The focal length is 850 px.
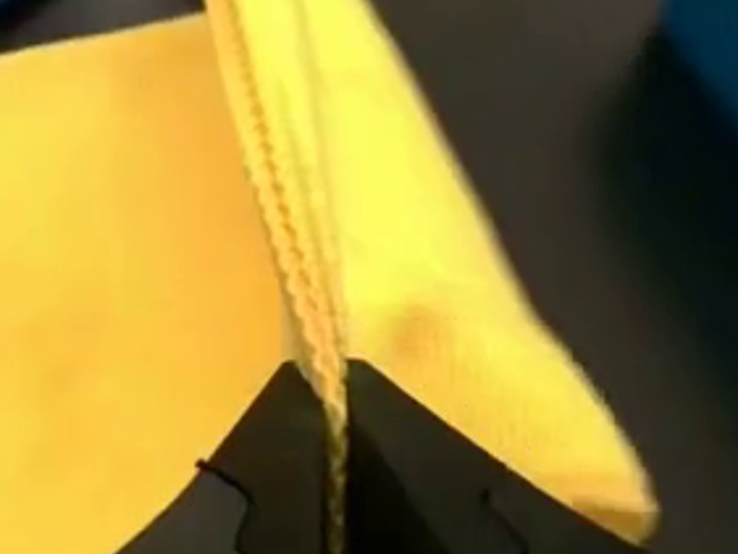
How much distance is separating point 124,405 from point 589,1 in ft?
0.609

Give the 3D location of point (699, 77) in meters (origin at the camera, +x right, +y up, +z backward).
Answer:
(0.093, 0.058, -0.258)

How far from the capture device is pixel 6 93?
236 millimetres

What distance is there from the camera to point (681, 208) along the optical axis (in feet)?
0.765

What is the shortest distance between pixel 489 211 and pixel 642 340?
0.048 metres

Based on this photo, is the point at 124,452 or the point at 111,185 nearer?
the point at 124,452

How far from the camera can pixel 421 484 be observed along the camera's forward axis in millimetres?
74

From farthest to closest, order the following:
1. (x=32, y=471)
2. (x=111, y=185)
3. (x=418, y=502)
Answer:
(x=111, y=185) > (x=32, y=471) > (x=418, y=502)

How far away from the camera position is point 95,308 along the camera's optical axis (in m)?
0.209

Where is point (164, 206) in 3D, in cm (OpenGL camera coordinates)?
(-5.6, 1.9, -22.6)

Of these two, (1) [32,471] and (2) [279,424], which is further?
(1) [32,471]

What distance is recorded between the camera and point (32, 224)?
0.219 meters

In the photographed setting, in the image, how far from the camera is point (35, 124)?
23.3cm

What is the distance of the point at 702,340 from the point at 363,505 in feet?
0.494

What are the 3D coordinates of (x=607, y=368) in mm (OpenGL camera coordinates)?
(54, -21, -207)

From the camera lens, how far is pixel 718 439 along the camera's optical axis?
7.91 inches

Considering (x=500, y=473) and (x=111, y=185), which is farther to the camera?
(x=111, y=185)

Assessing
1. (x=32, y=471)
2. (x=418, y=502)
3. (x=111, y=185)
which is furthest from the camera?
(x=111, y=185)

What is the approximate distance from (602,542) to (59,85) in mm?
217

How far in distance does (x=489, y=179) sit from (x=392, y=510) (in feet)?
0.542

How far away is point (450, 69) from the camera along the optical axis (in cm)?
25.2

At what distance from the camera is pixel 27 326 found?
0.205 meters

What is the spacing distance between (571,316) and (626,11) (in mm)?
111
